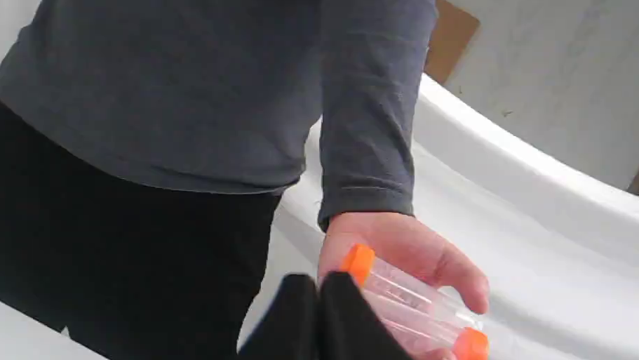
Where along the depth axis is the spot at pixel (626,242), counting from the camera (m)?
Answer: 1.21 m.
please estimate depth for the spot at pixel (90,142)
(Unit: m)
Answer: 0.70 m.
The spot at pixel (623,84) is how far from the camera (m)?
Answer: 5.32 m.
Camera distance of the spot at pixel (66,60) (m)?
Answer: 0.69 m.
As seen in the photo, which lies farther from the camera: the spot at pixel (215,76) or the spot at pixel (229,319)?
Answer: The spot at pixel (229,319).
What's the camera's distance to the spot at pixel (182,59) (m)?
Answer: 0.66 m.
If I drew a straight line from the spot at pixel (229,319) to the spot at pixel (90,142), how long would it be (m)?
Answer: 0.28 m.
